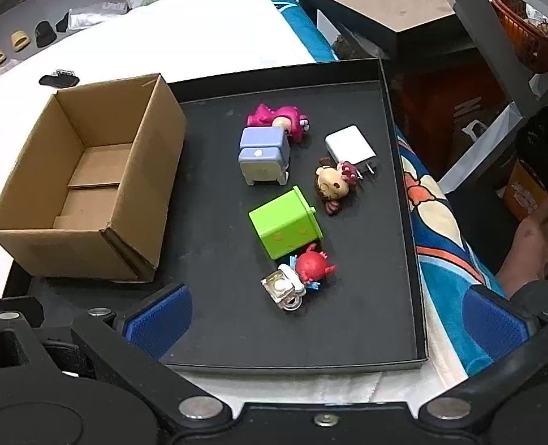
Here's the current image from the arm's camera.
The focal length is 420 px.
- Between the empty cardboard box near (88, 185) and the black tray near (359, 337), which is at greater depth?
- The empty cardboard box lies farther out.
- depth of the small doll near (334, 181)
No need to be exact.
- Estimated at 393 millimeters.
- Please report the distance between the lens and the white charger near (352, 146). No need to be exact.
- Around 425 millimeters.
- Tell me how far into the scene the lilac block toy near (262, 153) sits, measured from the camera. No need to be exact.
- It's about 413 millimeters away.
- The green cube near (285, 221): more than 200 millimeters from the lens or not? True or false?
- True
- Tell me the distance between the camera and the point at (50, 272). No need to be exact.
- I'd estimate 393 millimeters.
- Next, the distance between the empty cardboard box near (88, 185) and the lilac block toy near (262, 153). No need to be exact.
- The distance is about 226 millimeters.
